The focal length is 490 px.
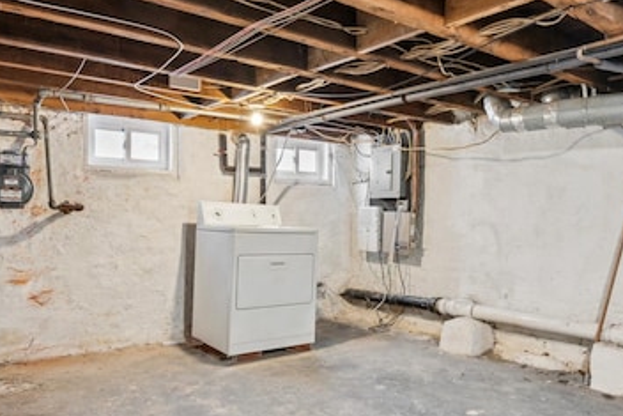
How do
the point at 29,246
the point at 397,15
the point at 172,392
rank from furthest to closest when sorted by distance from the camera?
1. the point at 29,246
2. the point at 172,392
3. the point at 397,15

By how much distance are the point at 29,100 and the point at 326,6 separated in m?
2.44

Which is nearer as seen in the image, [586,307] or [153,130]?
[586,307]

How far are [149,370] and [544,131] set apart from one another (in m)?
3.31

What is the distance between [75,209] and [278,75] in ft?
6.19

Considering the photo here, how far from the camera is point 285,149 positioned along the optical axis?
4939mm

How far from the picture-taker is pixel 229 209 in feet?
14.0

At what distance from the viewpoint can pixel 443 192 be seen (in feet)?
14.2

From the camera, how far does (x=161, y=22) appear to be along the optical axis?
7.52 feet

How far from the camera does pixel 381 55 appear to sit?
2477 mm

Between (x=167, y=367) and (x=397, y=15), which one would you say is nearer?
(x=397, y=15)

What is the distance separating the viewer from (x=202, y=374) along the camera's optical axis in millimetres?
3319

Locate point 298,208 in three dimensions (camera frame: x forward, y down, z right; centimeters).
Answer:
(494, 0, -13)

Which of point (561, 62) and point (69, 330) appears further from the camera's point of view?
point (69, 330)

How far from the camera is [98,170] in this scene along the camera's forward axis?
3.85 metres

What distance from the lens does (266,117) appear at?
4138 millimetres

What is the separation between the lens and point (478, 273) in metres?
4.01

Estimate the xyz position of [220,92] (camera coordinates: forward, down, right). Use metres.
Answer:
(3.48, -0.81, -0.64)

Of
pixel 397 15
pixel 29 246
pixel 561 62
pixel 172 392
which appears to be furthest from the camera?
pixel 29 246

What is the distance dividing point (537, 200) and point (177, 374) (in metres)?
2.86

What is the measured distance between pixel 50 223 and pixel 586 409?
373cm

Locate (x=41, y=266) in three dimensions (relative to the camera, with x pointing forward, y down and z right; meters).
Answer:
(3.63, 0.43, -1.96)

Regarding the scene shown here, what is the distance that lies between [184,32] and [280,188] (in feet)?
8.40
